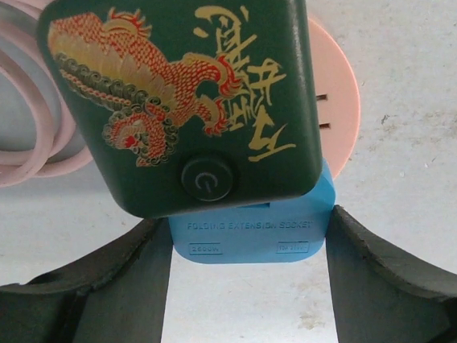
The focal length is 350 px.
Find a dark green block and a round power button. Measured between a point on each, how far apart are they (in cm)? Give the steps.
Dark green block: at (176, 52), depth ≈ 7.1 cm
Round power button: at (207, 178), depth ≈ 8.5 cm
Difference in the image plane ≈ 2.7 cm
Depth difference = 8.5 − 7.1 = 1.4 cm
Total distance = √(difference in the image plane² + depth difference²) = √(2.7² + 1.4²) = 3.0 cm
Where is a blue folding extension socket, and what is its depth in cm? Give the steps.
Position in the image: (271, 232)
Edges: (183, 256), (334, 204)
Span in pixels = √((334 − 183)² + (256 − 204)²) = 160 px
True span ≈ 6.5 cm
Depth = focal length × true span / span in pixels = 350 × 6.5 / 160 = 14.2 cm
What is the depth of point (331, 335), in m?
0.277
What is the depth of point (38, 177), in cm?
18.5
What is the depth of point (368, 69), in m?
0.160
